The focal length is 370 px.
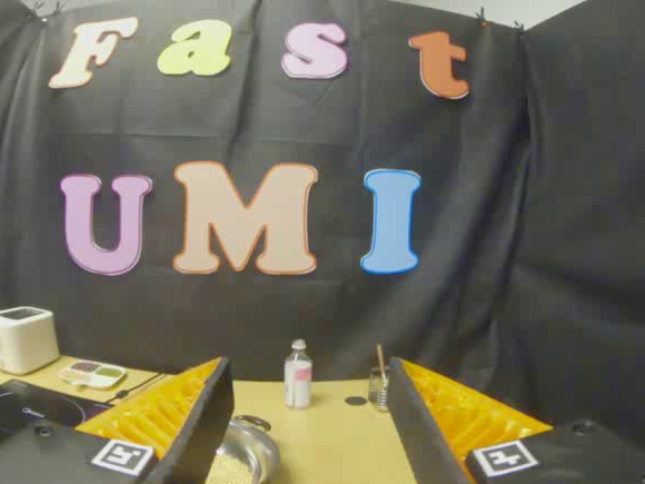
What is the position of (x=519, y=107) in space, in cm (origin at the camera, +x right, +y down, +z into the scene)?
(62.4, -46.3, 91.8)

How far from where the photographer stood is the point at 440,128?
0.939 metres

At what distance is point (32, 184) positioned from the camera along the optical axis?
780mm

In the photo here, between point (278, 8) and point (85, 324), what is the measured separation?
4.128 feet

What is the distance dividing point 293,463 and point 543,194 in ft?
3.157

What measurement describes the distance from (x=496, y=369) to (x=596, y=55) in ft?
3.547

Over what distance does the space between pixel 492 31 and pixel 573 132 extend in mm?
525

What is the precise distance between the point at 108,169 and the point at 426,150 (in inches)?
35.07

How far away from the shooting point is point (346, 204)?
914 millimetres

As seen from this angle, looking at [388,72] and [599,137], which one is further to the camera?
[388,72]

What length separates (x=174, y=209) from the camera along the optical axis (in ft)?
2.838

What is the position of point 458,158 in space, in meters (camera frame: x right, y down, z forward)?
(0.392, -0.265, 0.943)

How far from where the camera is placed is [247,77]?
2.915 feet

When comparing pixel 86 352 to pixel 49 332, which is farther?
pixel 86 352

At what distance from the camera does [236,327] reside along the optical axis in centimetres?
89.6

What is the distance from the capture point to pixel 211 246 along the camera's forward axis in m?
0.877

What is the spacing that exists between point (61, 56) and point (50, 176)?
0.465 meters

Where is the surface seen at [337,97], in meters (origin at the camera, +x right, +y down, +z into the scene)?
(0.043, -0.452, 0.912)

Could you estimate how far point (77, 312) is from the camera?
0.834 metres

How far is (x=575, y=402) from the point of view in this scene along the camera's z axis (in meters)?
0.639

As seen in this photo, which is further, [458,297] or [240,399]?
[458,297]
